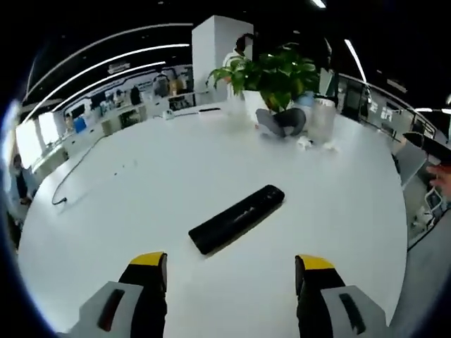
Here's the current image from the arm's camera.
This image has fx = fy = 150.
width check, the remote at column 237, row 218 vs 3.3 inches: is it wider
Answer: nope
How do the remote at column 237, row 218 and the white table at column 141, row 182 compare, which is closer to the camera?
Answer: the remote
